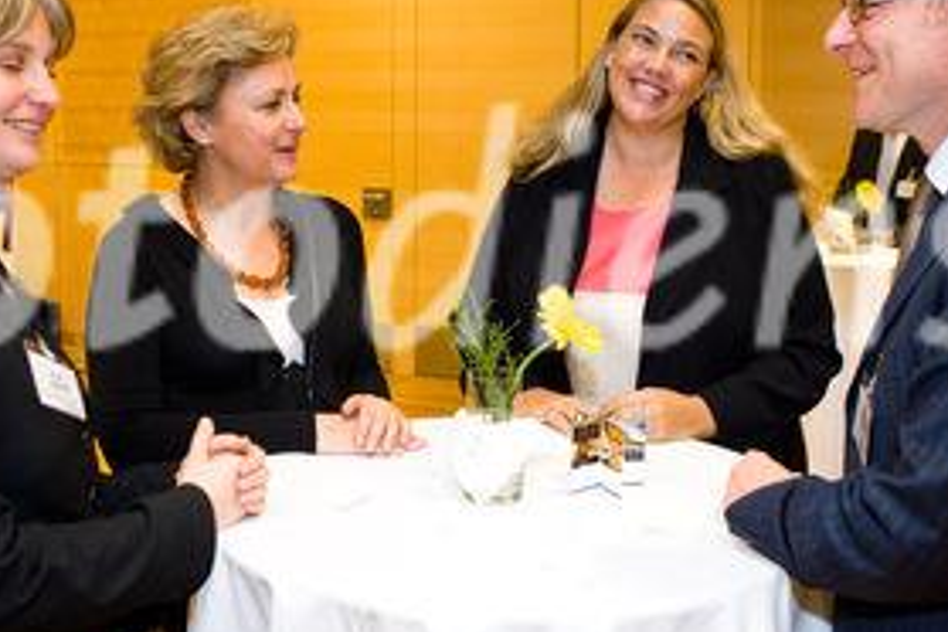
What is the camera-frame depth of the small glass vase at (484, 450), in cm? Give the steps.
Edges: (488, 409), (488, 504)
Real span across the view ≈ 14.7 cm
Span in pixels = 504 - 409 = 95 px
Focal length ≈ 1150 px
Distance from the camera = focal length × real span / span in pixels = 1150 × 14.7 / 95 = 177.9 cm
